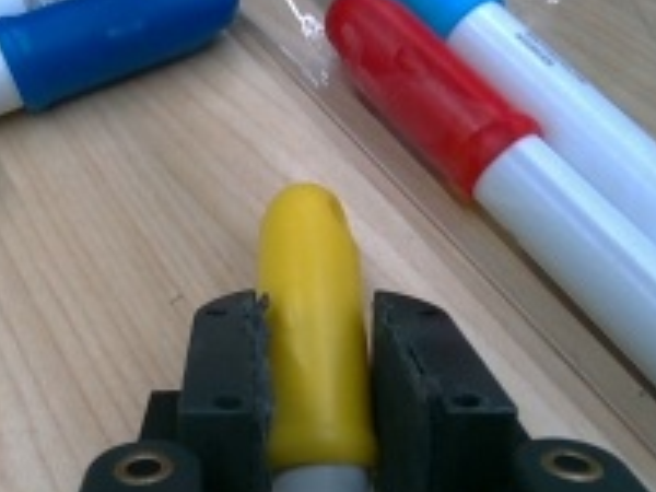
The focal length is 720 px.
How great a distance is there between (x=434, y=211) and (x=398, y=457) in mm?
62

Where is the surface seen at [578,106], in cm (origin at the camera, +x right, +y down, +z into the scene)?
(4.2, -2.4, 12.8)

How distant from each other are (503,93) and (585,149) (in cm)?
1.7

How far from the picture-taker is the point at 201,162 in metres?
0.134

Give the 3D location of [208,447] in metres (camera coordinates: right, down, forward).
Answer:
(-0.012, 0.020, 0.068)

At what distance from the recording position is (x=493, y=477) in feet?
0.232

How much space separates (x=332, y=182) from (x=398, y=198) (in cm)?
1.2

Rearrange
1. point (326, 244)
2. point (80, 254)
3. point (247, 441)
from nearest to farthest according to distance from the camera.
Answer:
point (247, 441) → point (326, 244) → point (80, 254)

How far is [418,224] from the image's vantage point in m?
0.130

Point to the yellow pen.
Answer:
[316, 329]

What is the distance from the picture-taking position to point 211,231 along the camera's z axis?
126 millimetres

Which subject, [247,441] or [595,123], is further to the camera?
[595,123]

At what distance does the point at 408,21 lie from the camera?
13.5cm

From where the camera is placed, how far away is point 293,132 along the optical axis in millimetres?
139

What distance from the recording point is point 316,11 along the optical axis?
15.7cm

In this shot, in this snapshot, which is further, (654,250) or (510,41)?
(510,41)

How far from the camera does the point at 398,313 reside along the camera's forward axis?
8.9 cm
